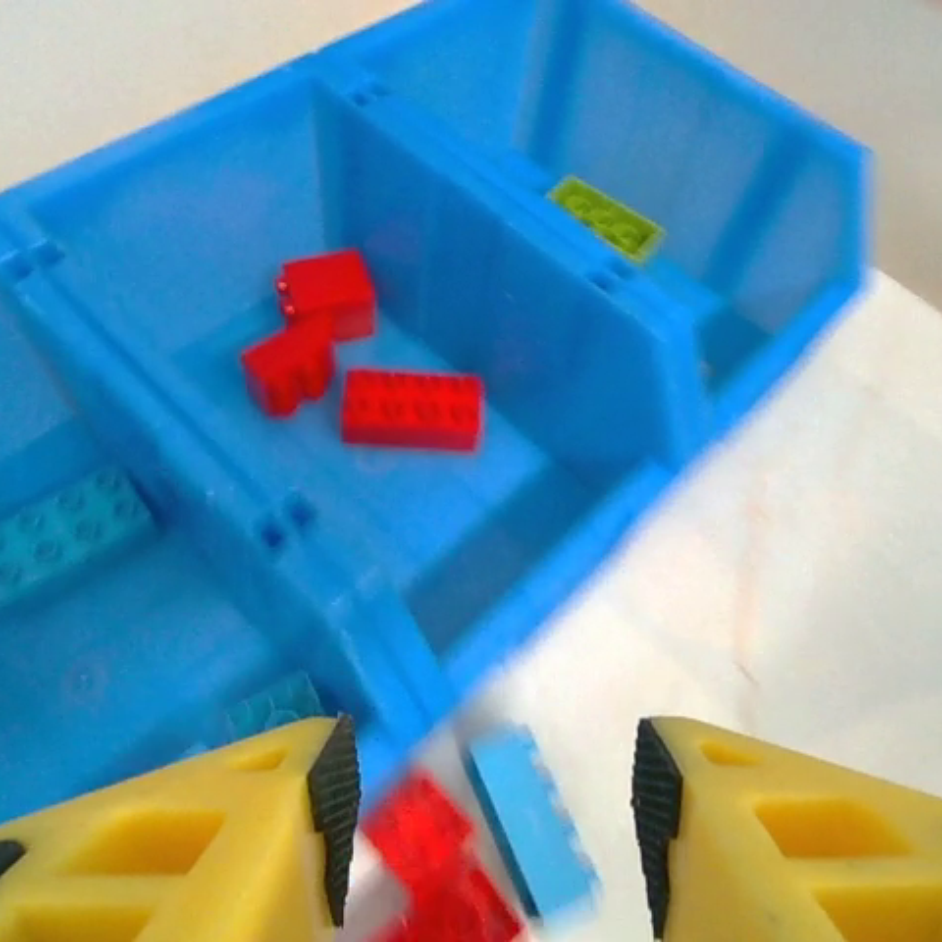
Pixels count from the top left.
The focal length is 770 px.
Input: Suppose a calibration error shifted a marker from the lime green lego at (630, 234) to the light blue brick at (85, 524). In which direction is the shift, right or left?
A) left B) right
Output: A
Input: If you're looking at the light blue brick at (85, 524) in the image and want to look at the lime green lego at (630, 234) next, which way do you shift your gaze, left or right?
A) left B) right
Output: B
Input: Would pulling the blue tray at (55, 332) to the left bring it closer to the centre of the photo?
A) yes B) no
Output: B
